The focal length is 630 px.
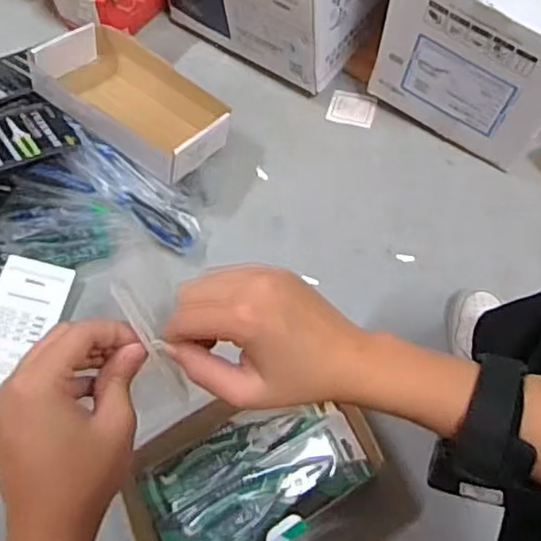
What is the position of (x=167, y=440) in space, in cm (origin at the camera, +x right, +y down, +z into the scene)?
(-11.2, 18.9, 77.9)

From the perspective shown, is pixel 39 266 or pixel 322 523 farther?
pixel 39 266

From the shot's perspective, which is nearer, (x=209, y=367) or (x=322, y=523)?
(x=209, y=367)

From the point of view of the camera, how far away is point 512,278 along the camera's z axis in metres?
0.804

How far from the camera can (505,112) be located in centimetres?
79.2

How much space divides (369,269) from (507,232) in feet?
0.648

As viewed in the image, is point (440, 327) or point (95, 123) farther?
point (95, 123)

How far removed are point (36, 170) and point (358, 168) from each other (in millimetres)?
436

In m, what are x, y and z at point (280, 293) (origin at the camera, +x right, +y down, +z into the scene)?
(0.007, 0.010, 0.336)

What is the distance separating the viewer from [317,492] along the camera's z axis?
0.713 meters

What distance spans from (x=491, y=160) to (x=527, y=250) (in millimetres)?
144

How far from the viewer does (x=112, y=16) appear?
95.4cm

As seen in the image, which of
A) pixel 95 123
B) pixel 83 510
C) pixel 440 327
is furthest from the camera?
pixel 95 123

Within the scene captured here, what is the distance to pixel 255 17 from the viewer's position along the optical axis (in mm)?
862

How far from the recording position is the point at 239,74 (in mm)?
967

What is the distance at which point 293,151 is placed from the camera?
36.09 inches

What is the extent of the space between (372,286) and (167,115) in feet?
1.239

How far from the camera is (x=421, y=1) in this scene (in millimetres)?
724

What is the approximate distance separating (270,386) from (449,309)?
1.632 ft

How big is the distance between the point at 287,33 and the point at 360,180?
0.755ft

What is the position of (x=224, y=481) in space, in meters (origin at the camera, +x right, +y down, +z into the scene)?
(-0.043, 0.221, 0.723)

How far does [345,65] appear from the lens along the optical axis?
944 millimetres

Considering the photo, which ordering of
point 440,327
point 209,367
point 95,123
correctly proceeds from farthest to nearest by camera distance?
point 95,123, point 440,327, point 209,367
